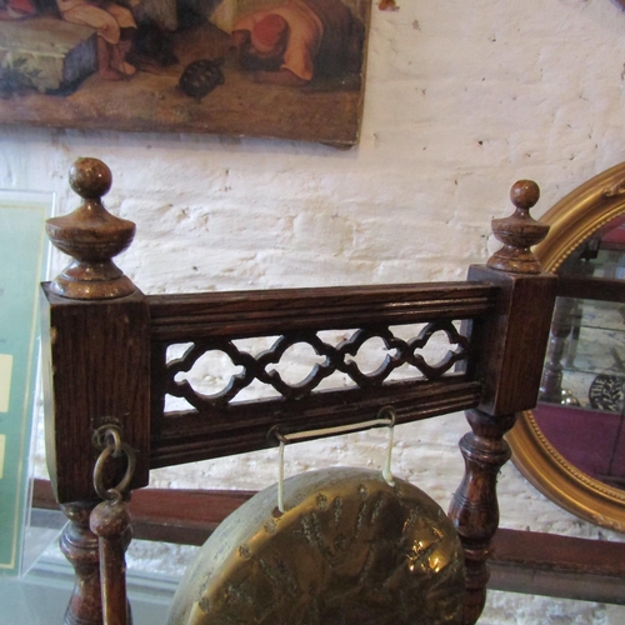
Question: distance from camera to the brass ring at (126, 475), in cm? Leave out the unit.
Answer: 54.0

Question: What distance separates the quatrefoil fretwork carving at (321, 364) from the camera, in cm? Leave out the unit.
Answer: 60.7

Question: Where along the depth axis is the turned wooden finial at (91, 239), counting from the camera, in cm? Leave out the unit.
Answer: 50.0

